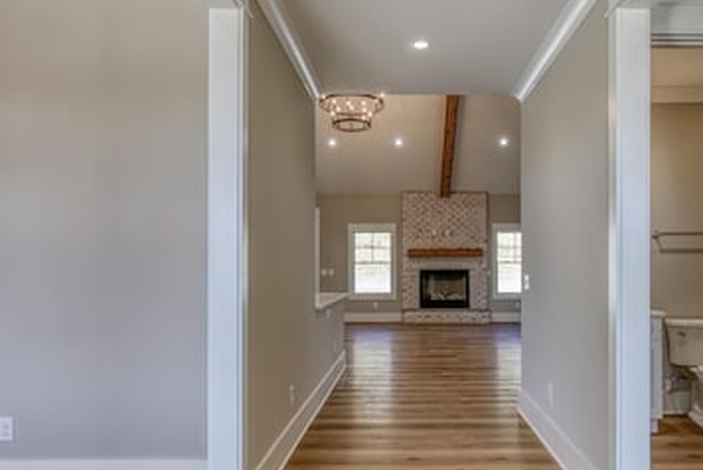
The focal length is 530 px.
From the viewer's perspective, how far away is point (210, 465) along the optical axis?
2260 mm

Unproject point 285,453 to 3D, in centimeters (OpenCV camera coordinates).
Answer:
(-37, 127, 305)

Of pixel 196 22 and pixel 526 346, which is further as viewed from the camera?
pixel 526 346

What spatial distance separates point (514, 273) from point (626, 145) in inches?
363

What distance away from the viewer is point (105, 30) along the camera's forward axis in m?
2.93

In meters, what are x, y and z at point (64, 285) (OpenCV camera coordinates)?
(-1.41, 0.27, 2.85)

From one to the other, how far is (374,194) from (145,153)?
875 cm

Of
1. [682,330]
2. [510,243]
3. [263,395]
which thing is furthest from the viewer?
[510,243]

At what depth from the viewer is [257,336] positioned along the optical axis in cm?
261

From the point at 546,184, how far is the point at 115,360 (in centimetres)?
266

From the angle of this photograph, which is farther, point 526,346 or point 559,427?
point 526,346

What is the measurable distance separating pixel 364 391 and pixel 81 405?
2621mm

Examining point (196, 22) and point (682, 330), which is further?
point (682, 330)

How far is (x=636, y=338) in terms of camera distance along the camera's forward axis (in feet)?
6.79

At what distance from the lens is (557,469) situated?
278 centimetres

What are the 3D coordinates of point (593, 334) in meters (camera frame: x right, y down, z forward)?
(1.15, 0.48, 2.39)

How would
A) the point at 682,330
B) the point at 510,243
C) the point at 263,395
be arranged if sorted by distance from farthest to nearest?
the point at 510,243 > the point at 682,330 > the point at 263,395

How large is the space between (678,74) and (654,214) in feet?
3.40

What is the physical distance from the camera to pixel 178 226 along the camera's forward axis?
283 cm

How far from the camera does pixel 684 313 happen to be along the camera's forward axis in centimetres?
384

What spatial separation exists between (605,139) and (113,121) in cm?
238

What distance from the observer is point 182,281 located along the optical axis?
9.20ft

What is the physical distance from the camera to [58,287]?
2.85 meters
